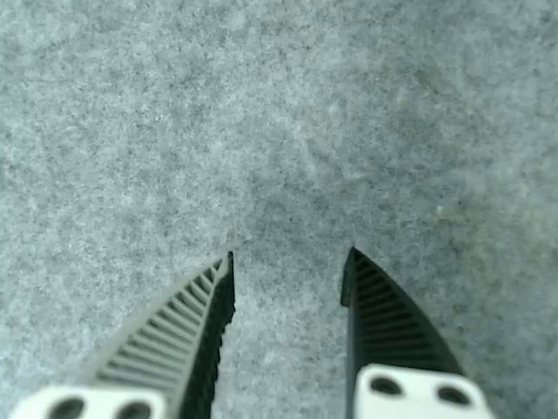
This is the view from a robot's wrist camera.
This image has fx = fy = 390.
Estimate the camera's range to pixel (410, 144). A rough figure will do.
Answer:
13cm
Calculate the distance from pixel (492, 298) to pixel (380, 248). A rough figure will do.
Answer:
4cm
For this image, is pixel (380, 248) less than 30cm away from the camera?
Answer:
yes
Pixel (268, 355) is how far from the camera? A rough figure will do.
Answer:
14cm
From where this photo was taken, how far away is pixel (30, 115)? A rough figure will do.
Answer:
14cm
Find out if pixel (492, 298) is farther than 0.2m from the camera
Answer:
no
